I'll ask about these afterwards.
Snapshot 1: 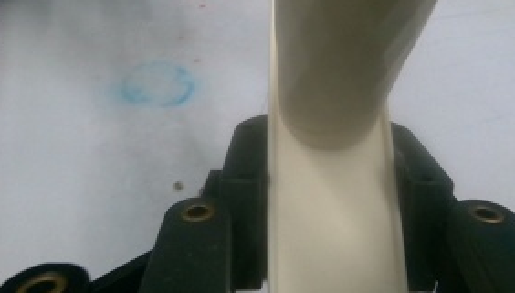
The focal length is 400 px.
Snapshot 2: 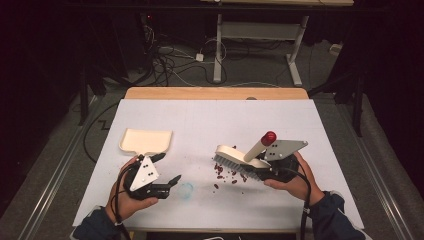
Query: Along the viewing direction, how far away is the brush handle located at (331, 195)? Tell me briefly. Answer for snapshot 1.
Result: It's 0.083 metres away.
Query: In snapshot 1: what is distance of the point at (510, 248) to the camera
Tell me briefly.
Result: Looks like 0.060 metres.
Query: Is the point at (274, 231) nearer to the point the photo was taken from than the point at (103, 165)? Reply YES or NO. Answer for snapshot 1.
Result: YES
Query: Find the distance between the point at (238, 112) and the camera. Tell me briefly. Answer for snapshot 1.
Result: That's 0.275 metres.
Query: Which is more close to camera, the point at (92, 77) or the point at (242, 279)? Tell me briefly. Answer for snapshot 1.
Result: Going with the point at (242, 279).
